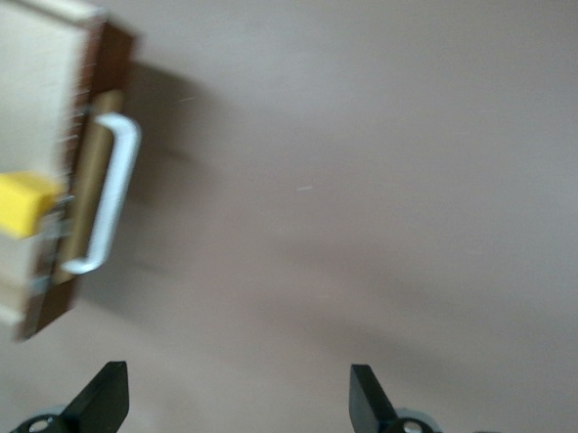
(1) If someone behind the camera can't find the handle at pixel (x=108, y=191), should I say check to the left or right of the block at pixel (x=16, y=204)?
[A] left
[B] right
Solution: B
(2) Suppose a gust pushed the handle at pixel (x=108, y=191) rightward in the camera's view. Would that bring it nearer to the block at pixel (x=16, y=204) side to side?
[A] yes
[B] no
Solution: B
